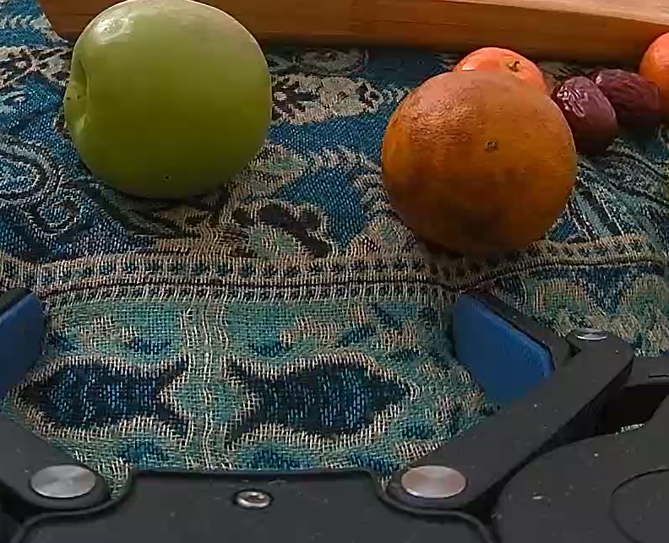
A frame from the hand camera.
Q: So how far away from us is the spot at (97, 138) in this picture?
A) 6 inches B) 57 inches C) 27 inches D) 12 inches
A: A)
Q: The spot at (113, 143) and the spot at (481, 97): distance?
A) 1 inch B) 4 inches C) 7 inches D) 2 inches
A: B)
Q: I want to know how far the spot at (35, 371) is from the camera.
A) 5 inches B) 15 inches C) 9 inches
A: A)
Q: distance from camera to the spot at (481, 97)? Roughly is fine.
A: 6 inches
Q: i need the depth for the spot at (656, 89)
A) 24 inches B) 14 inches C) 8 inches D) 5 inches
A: C)
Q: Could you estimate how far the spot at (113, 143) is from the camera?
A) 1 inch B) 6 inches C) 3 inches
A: B)
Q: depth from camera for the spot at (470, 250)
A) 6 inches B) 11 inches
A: A)
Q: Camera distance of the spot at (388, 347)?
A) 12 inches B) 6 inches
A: B)
